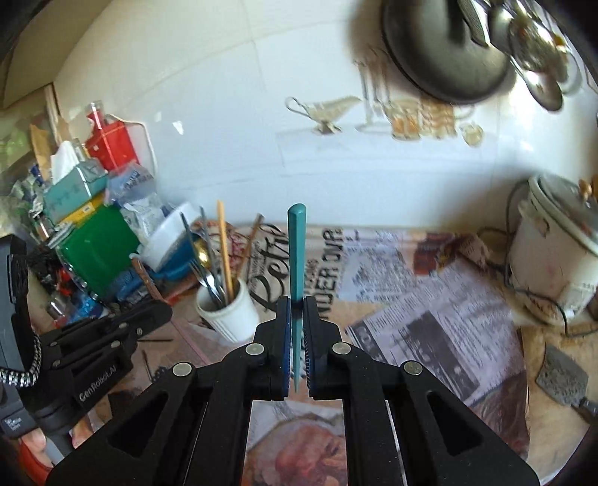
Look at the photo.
Operator: Could you estimate how far the surface at 146,195 is from the camera?
A: 205 centimeters
B: 76 centimeters
C: 46 centimeters
D: 125 centimeters
Robot: C
Operator: From where the camera sits, does the surface at 284,362 lie nearer than the surface at 178,188?
A: No
B: Yes
Robot: B
Operator: Is it the surface at 300,199 or the surface at 240,252 that's closer to the camera?
A: the surface at 240,252
B: the surface at 300,199
Robot: B
Operator: What's the length of the vector from the surface at 284,362 to the surface at 178,188?
A: 60 centimeters
B: 388 centimeters
C: 112 centimeters
D: 208 centimeters
Robot: A
Operator: Can you tell how far the surface at 108,195 is from the camera?
A: 59 centimeters
B: 140 centimeters
C: 91 centimeters
D: 38 centimeters
Robot: D
